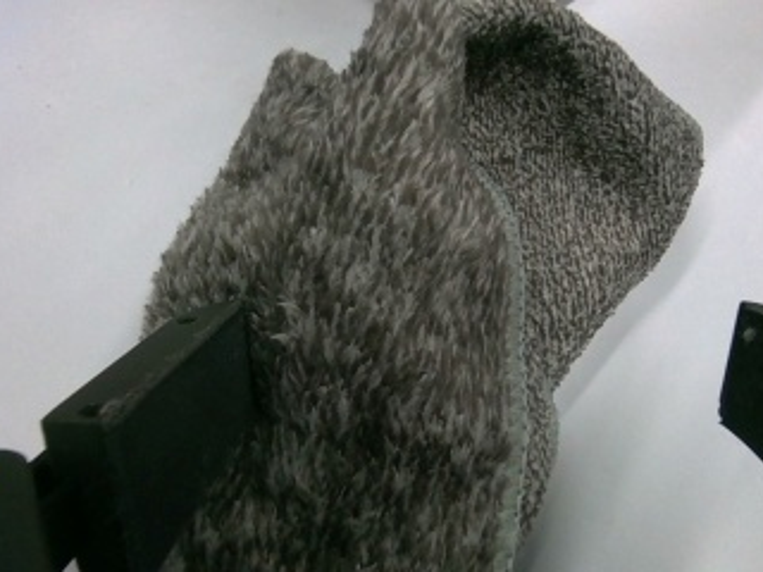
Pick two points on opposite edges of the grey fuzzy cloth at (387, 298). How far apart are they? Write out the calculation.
Real size ≈ 9.8 cm
Opposite edges: (196, 204), (555, 381)
Apparent size = √((555 − 196)² + (381 − 204)²) = 400 px
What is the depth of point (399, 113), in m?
0.096
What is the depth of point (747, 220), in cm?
18.1
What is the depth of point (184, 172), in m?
0.173
